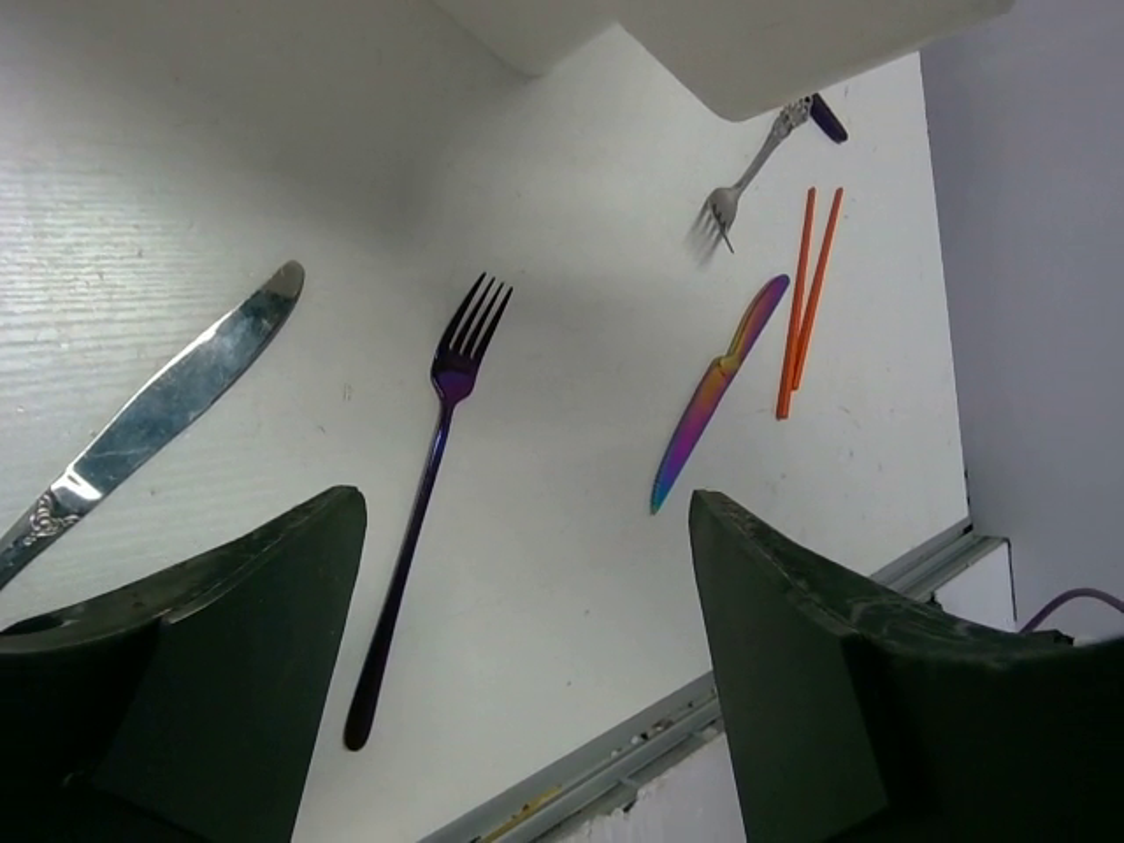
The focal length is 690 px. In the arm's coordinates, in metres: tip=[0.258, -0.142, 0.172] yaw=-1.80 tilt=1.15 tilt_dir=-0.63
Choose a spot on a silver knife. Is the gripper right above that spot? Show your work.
Silver knife: at (167, 404)
Spot straight below the gripper: (272, 503)
Offset right in the image ≈ -0.039 m
Offset up in the image ≈ 0.035 m
Image right, in the arm's axes = (cos(yaw), sin(yaw)) = (cos(-1.80), sin(-1.80)) = (-0.227, -0.974)
Image up, in the arm's axes = (-sin(yaw), cos(yaw)) = (0.974, -0.227)
Move = offset right × image right + offset up × image up = -0.039 × (-0.227, -0.974) + 0.035 × (0.974, -0.227) = (0.043, 0.030) m
Goal = tip + move = (0.258, -0.142) + (0.043, 0.030) = (0.301, -0.112) m
Distance to move = √(0.043² + 0.030²) = 0.052 m
Lined up (within 0.02 m)? 0.052 ≥ 0.02, so no
